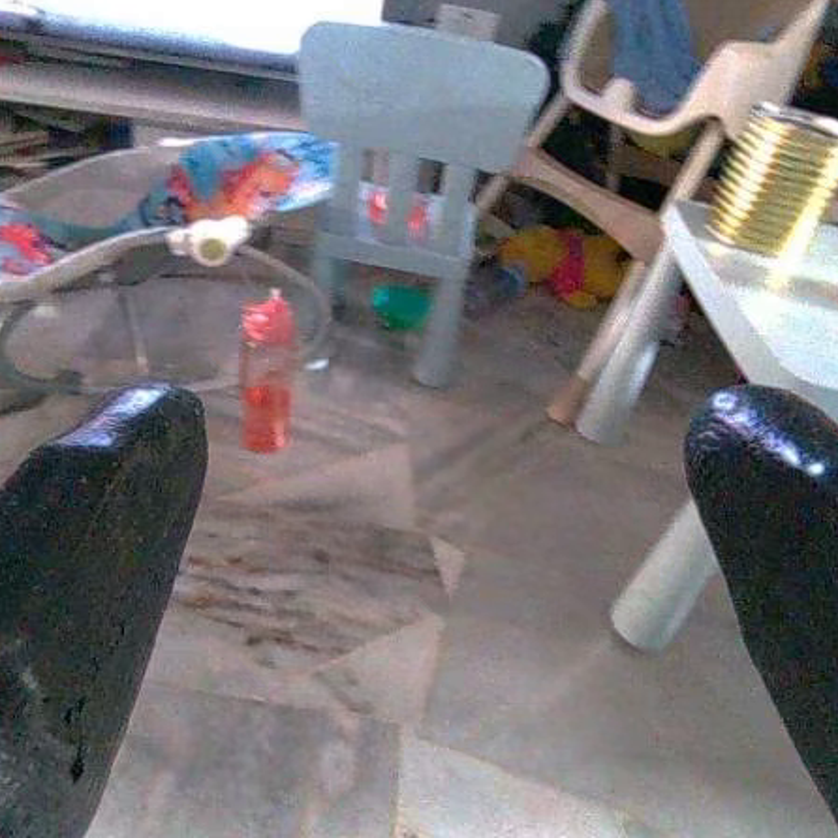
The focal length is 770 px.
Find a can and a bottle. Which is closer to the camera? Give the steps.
Can: pixel (778, 179), depth ≈ 102.0 cm
Bottle: pixel (267, 374), depth ≈ 116.7 cm
Compare the depths: 102.0 < 116.7
Closer: can
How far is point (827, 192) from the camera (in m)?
1.01
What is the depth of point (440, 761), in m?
0.88
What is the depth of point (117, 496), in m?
0.07
